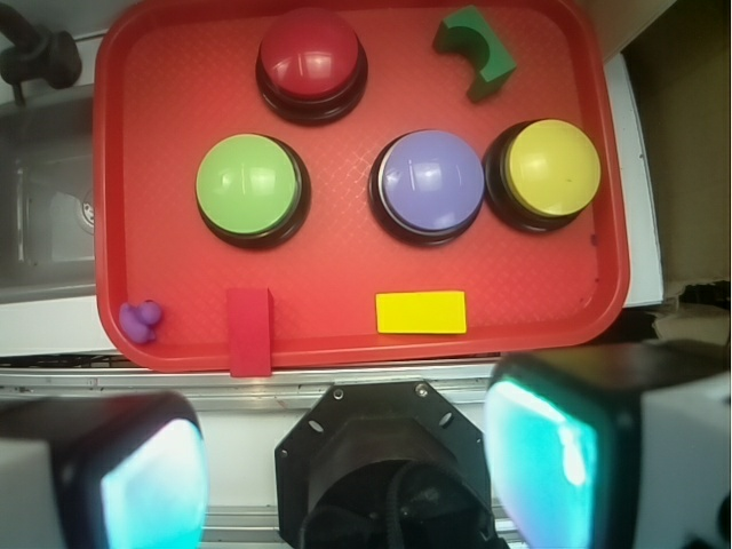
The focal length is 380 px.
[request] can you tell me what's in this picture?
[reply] a red tray next to a sink holds some colorful dome buttons, a few blocks and a small purple toy, with a gripper's fingers at the bottom edge.
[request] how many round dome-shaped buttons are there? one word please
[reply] four
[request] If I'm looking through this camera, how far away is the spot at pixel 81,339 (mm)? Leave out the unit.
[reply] 320
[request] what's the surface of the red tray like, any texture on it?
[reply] it has a fine embossed criss-cross texture.
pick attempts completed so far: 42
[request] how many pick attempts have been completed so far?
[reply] 42 pick attempts have been completed so far.
